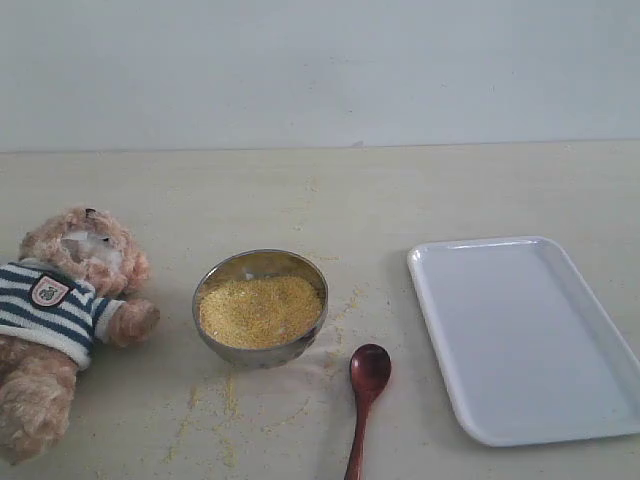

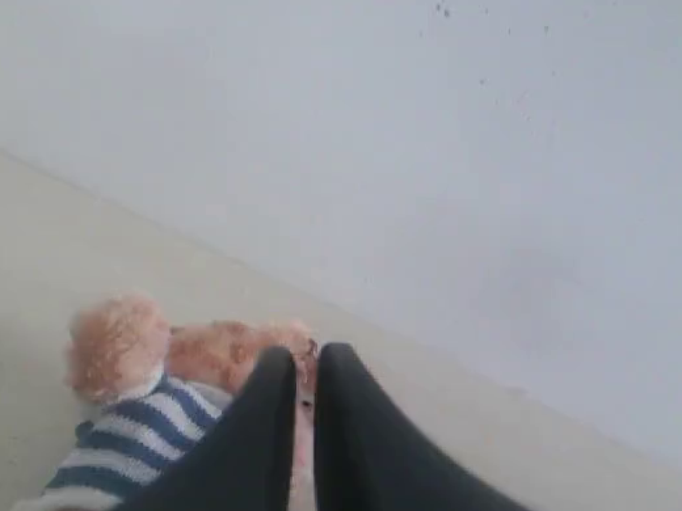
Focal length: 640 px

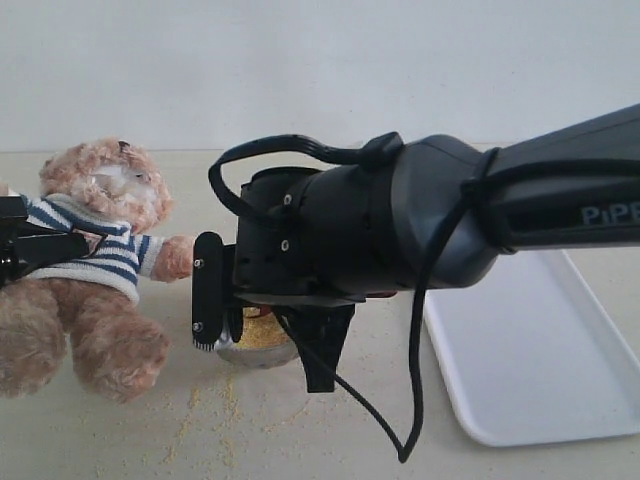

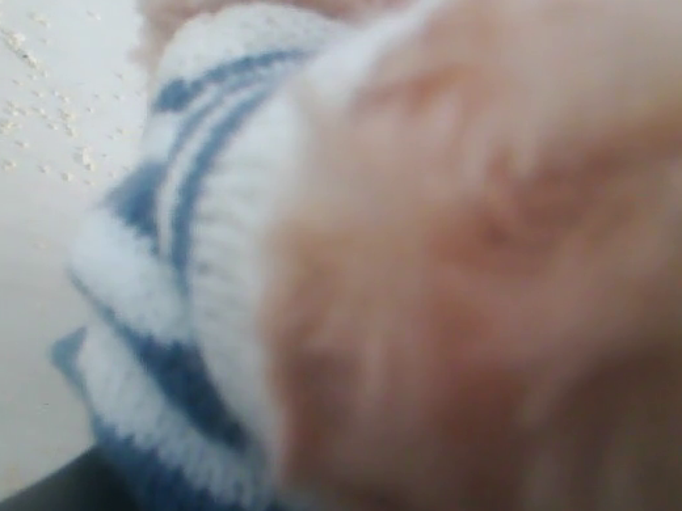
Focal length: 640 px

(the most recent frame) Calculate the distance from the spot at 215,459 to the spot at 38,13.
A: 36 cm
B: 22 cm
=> B
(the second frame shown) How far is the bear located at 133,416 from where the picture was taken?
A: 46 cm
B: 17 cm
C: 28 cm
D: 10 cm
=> C
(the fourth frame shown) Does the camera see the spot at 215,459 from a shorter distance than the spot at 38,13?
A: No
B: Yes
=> B
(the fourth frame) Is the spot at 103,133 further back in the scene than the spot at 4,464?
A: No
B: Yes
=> B
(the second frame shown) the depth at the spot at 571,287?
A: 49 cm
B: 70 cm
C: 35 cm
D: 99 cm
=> B
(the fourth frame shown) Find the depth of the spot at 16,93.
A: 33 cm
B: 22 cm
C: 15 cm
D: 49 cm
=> B
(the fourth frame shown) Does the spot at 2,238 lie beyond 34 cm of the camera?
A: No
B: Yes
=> A
